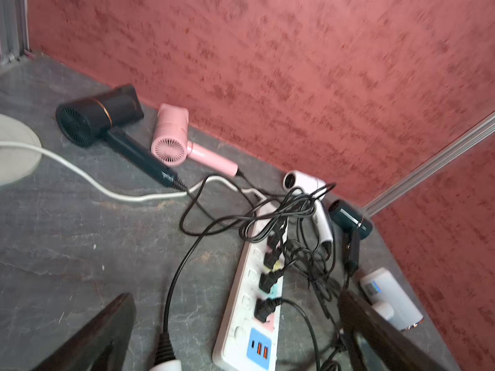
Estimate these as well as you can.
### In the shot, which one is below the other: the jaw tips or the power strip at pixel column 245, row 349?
the power strip at pixel column 245, row 349

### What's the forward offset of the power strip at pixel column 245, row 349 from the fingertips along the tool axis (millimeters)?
83 mm

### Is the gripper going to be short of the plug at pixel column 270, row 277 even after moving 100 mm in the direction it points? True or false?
true

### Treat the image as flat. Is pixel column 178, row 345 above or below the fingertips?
below

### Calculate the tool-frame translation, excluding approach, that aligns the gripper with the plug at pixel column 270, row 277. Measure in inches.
2.1 in right; 7.0 in down

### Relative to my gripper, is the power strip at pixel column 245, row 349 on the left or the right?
right

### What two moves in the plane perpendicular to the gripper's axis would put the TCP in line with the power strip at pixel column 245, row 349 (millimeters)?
12 mm right; 202 mm down

